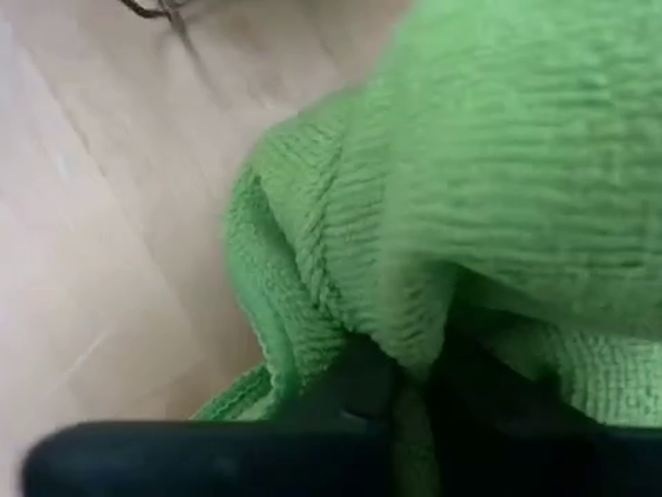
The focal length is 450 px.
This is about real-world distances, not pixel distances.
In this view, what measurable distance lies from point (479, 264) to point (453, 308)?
2.2 cm

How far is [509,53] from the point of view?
0.210ft

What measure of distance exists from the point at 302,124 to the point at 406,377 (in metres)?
0.053

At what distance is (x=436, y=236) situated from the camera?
68 millimetres

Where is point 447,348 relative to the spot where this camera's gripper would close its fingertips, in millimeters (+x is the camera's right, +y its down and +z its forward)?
(2, 0, -26)

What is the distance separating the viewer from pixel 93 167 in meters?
0.091

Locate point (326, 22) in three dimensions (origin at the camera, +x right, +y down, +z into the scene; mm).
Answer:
(-1, -48, 95)

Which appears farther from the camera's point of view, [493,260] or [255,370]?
[255,370]

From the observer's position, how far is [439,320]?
77 millimetres

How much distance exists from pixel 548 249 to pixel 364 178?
34 millimetres

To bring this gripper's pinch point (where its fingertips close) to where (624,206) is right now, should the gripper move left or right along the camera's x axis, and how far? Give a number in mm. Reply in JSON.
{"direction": "right", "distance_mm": 19}

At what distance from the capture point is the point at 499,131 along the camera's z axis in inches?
2.48

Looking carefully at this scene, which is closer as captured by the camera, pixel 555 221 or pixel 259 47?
pixel 555 221

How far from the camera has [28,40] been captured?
3.52 inches

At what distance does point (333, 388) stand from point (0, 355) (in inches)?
2.66

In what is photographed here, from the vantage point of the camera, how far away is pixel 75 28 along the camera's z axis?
90 millimetres

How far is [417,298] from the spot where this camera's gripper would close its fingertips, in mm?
35

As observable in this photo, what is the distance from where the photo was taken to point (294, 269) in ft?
0.299

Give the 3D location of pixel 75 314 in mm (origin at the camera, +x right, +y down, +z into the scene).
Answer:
(-50, 13, 91)

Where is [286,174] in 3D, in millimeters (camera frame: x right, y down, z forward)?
(-9, -15, 90)

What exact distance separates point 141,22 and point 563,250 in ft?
0.297

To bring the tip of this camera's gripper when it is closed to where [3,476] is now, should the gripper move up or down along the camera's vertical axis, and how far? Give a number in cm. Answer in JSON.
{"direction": "down", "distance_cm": 2.6}

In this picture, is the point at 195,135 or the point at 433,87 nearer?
the point at 433,87

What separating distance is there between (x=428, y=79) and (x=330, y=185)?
2.6 cm

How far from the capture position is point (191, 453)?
3.6 cm
